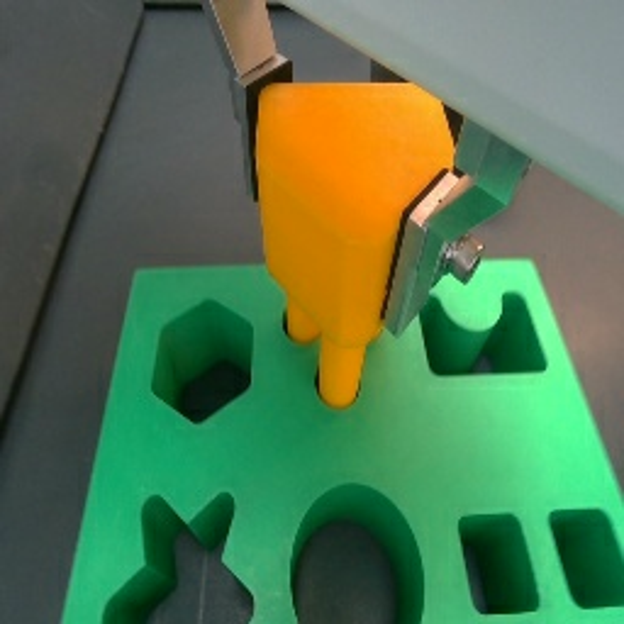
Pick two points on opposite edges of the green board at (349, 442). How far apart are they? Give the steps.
Real span ≈ 22.9 cm
Opposite edges: (101, 442), (600, 442)
Span in pixels = 600 - 101 = 499 px
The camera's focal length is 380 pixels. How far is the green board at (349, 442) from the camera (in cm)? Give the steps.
Distance = focal length × real span / span in pixels = 380 × 22.9 / 499 = 17.4 cm
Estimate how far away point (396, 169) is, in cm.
11.8
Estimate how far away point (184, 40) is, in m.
0.418
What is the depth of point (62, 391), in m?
0.235
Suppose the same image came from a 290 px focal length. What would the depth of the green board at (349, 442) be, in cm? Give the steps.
Distance = focal length × real span / span in pixels = 290 × 22.9 / 499 = 13.3 cm
